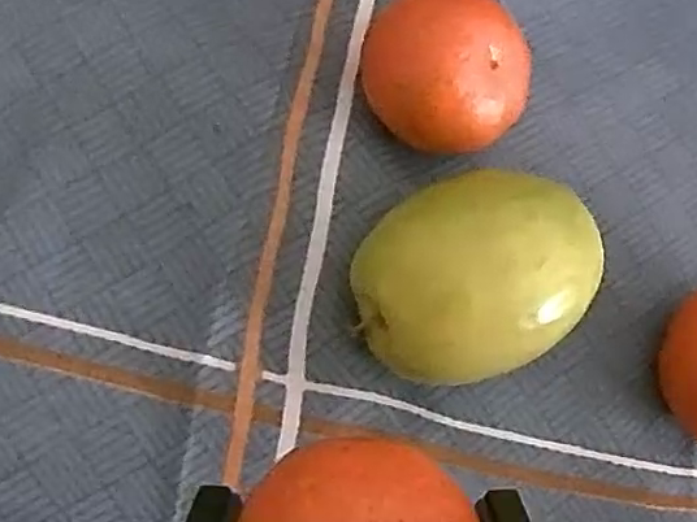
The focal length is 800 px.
<question>In top-left-origin pixel coordinates, would checking whether the y of the small orange at (446,55) exceeds the y of the green fruit at (475,272) return true?
[A] yes
[B] no</question>
<answer>B</answer>
<question>If the green fruit at (475,272) were shoved to the left across the picture, would it head toward the edge or the middle?
[A] the middle
[B] the edge</question>
<answer>A</answer>
